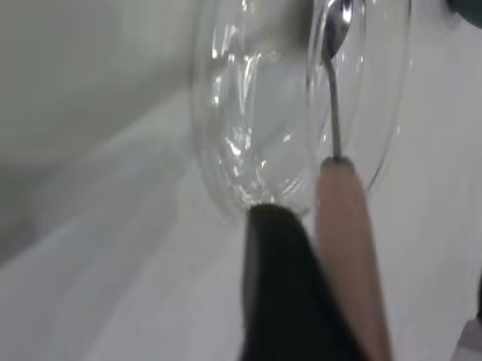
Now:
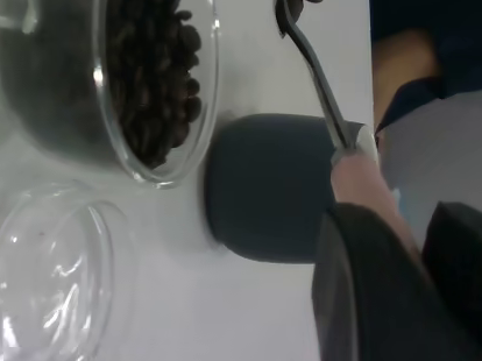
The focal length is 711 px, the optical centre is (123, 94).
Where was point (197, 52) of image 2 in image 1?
out of view
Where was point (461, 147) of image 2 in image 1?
out of view
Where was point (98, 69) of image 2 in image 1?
out of view
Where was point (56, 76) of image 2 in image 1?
out of view
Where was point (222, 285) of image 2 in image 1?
[446, 66]
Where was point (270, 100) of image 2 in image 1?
out of view
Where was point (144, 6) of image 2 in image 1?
out of view
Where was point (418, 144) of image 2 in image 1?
out of view
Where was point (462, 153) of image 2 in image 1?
out of view
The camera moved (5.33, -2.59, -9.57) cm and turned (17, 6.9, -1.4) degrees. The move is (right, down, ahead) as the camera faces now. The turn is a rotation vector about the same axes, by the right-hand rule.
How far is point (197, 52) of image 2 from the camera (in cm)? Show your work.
In image 1: out of view, so can't triangulate
Depth ≈ 25.1 cm
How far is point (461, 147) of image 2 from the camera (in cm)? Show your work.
In image 1: out of view, so can't triangulate
Depth ≈ 150.4 cm
